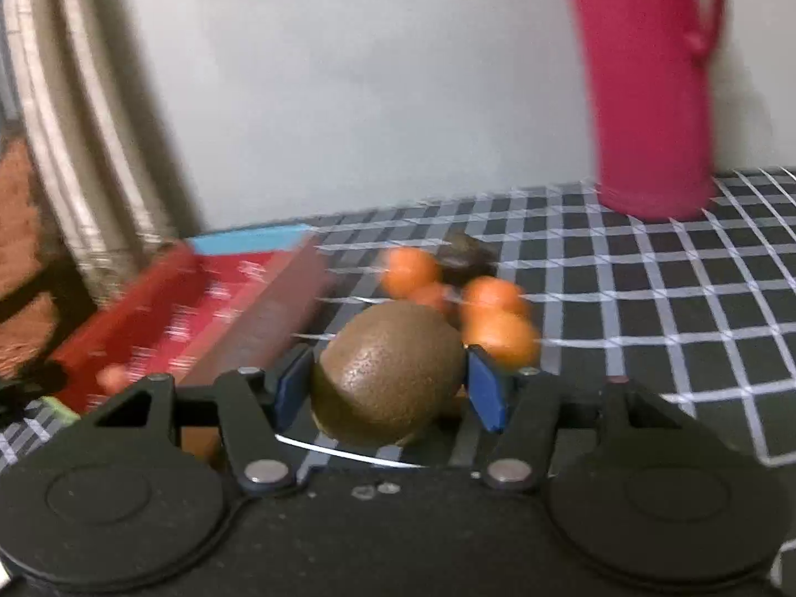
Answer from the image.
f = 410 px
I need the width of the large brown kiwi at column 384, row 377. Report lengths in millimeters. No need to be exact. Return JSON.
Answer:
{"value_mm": 52}
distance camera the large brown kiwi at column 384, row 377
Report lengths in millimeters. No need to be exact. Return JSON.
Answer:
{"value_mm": 115}
